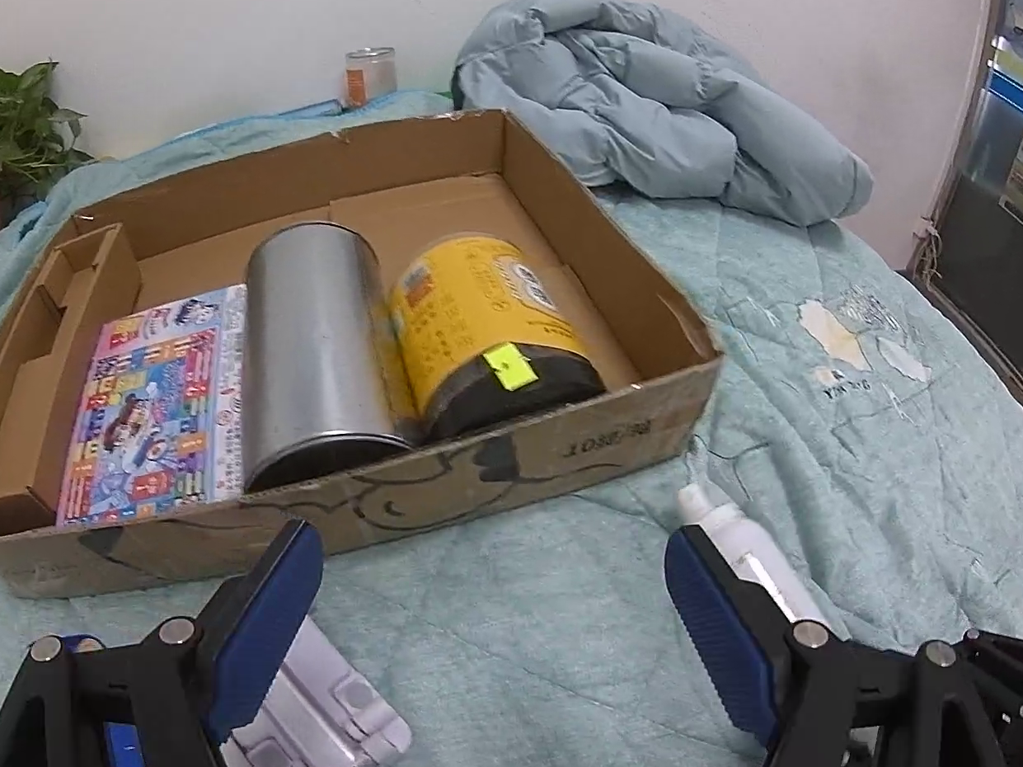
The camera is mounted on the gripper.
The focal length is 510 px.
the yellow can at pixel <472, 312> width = 7.3 cm
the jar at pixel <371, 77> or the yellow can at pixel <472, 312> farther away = The jar
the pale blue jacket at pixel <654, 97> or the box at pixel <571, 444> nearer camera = The box
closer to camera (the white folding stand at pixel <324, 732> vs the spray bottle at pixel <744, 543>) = The white folding stand
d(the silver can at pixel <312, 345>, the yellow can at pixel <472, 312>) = 7.0 cm
